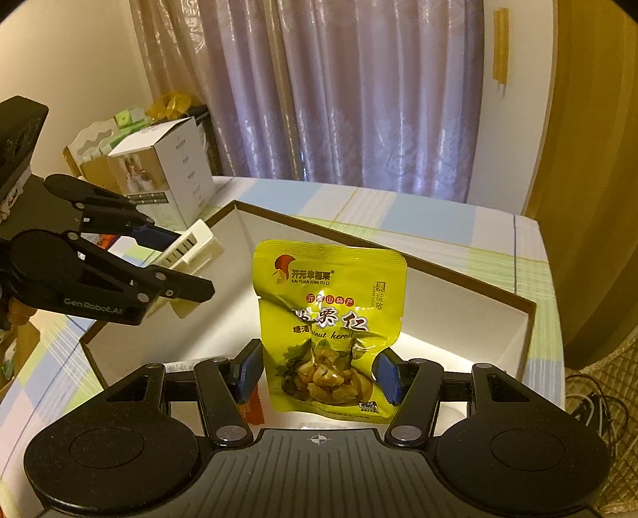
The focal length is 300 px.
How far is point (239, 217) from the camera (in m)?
0.362
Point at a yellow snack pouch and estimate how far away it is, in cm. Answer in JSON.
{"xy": [331, 303], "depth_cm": 14.0}
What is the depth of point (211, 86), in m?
1.285
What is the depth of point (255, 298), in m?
0.390
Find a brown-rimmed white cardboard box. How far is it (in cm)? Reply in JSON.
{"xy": [459, 320], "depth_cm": 25.4}
